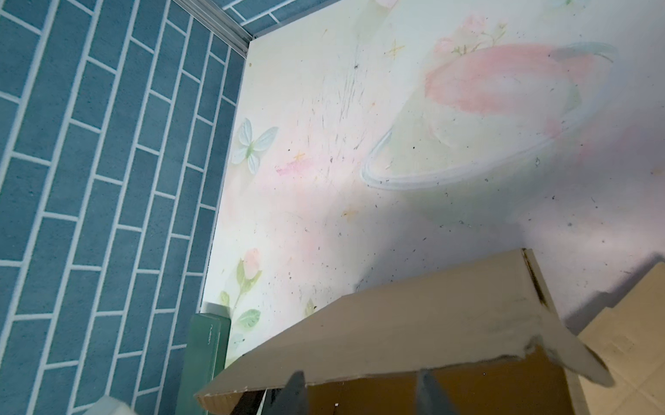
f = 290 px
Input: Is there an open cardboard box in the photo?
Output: Yes, an open cardboard box is visible.
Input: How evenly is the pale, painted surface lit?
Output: Unevenly, with shadows on part of it
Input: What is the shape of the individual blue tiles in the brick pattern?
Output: Rectangular
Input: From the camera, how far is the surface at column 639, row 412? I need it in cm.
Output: around 18.8 centimeters
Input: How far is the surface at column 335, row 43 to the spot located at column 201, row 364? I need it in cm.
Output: around 51.7 centimeters
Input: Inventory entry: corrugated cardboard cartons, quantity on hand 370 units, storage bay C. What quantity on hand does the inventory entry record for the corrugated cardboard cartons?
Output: 370 units
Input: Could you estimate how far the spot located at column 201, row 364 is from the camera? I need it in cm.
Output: around 45.8 centimeters
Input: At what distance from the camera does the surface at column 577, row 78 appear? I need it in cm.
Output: around 26.7 centimeters
